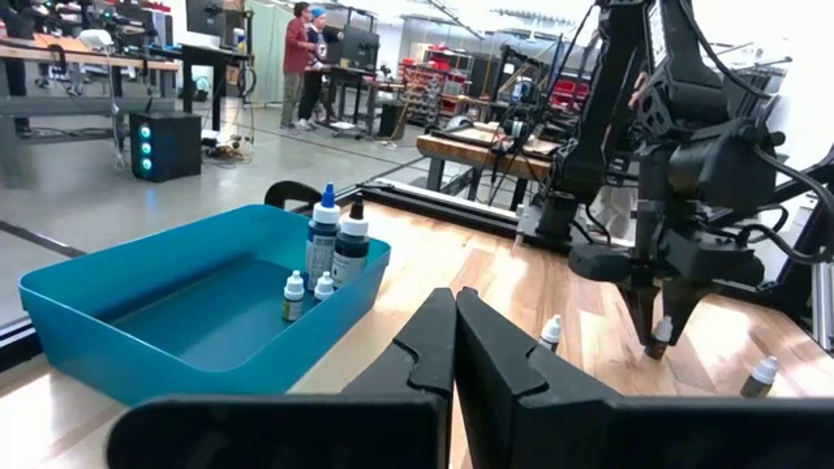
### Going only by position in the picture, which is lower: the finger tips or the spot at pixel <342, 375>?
the spot at pixel <342, 375>

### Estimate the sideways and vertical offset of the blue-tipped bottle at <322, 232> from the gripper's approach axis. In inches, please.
4.4 inches left, 3.4 inches down

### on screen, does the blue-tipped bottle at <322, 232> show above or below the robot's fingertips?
above

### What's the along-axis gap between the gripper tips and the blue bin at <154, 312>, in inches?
9.3 inches

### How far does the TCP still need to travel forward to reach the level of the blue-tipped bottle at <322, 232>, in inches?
12.1 inches

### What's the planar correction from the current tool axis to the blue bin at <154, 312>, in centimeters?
25.2 centimeters left, 13.7 centimeters down

